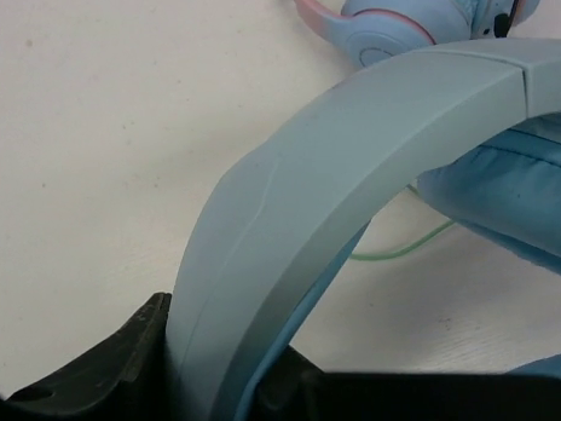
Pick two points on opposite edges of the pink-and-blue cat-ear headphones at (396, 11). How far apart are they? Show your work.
Physical span: about 15.5 cm
Endpoints: (299, 11), (533, 11)
Span in the image = 533 - 299 = 234 px
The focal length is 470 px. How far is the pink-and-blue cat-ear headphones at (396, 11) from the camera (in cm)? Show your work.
Distance = focal length * physical span / span in the image = 470 * 15.5 / 234 = 31.1 cm
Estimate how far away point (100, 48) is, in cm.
40.9
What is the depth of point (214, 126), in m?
0.39
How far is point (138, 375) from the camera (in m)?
0.08
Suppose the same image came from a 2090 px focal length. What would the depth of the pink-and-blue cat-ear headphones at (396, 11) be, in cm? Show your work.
Distance = focal length * physical span / span in the image = 2090 * 15.5 / 234 = 138.4 cm
